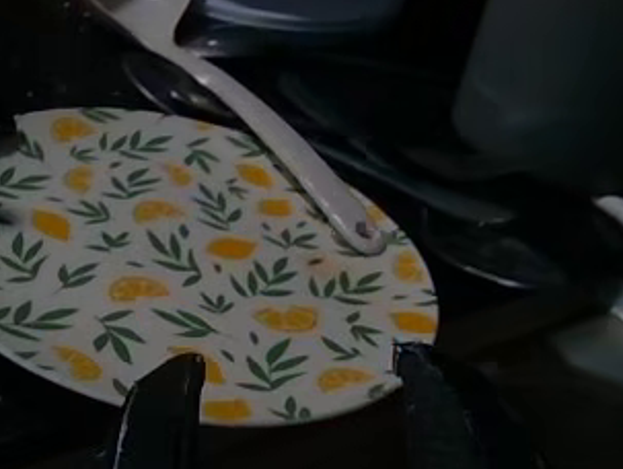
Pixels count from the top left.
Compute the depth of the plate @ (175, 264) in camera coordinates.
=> Its depth is about 32.3 cm.
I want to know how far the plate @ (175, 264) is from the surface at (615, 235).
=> It's about 22.4 cm.
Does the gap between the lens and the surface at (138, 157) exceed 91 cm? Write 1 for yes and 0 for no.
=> 0
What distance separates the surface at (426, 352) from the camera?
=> 10.8 cm or so.
